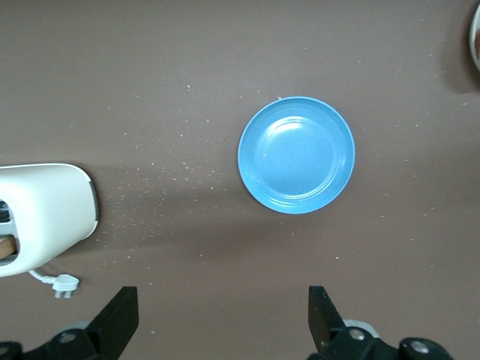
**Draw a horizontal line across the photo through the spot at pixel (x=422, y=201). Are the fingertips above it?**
no

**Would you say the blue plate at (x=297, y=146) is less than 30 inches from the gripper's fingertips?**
yes

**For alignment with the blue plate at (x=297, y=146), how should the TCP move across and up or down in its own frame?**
right 4.1 inches and up 3.8 inches

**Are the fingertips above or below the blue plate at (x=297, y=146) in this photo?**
below

